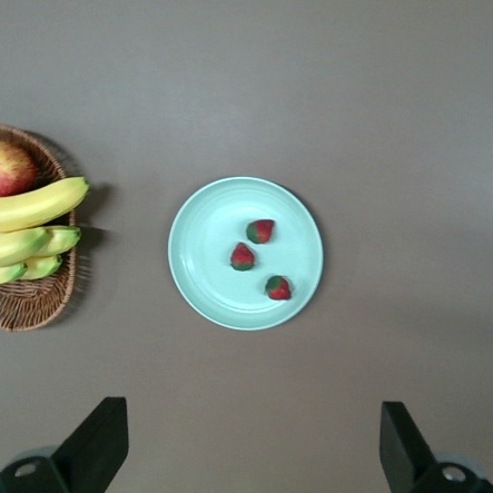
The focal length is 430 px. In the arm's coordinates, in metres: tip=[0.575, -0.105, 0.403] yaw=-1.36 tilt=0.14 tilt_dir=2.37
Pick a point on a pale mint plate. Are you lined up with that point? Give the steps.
Pale mint plate: at (209, 224)
Where the gripper would land: (310, 260)
Offset right in the image ≈ -0.131 m
Offset up in the image ≈ 0.046 m
Image right, in the arm's axes = (cos(yaw), sin(yaw)) = (cos(-1.36), sin(-1.36)) = (0.209, -0.978)
Image up, in the arm's axes = (-sin(yaw), cos(yaw)) = (0.978, 0.209)
Move = offset right · image right + offset up · image up = -0.131 · (0.209, -0.978) + 0.046 · (0.978, 0.209) = (0.018, 0.138) m
New position = tip + move = (0.575, -0.105) + (0.018, 0.138) = (0.593, 0.033) m
Distance to move = √(0.018² + 0.138²) = 0.139 m
Lined up (within 0.02 m)? 0.139 ≥ 0.02, so no
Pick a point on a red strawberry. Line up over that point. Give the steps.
Red strawberry: at (242, 257)
Where the gripper would land: (310, 260)
Offset right in the image ≈ -0.085 m
Offset up in the image ≈ 0.006 m
Image right, in the arm's axes = (cos(yaw), sin(yaw)) = (cos(-1.36), sin(-1.36)) = (0.209, -0.978)
Image up, in the arm's axes = (-sin(yaw), cos(yaw)) = (0.978, 0.209)
Move = offset right · image right + offset up · image up = -0.085 · (0.209, -0.978) + 0.006 · (0.978, 0.209) = (-0.012, 0.084) m
New position = tip + move = (0.575, -0.105) + (-0.012, 0.084) = (0.563, -0.021) m
Distance to move = √((-0.012)² + 0.084²) = 0.085 m
Lined up already (within 0.02 m)? 0.085 ≥ 0.02, so no
